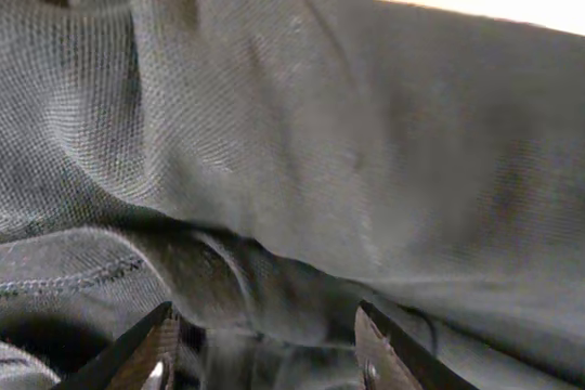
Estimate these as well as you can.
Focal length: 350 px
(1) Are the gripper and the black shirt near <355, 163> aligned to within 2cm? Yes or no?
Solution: no
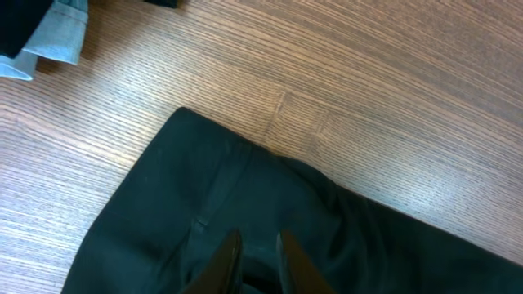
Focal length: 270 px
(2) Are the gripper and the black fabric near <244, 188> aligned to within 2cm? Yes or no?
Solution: no
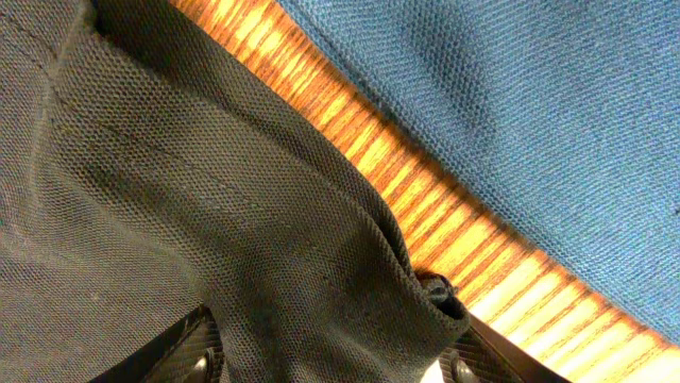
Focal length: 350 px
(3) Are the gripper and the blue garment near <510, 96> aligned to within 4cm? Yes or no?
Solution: no
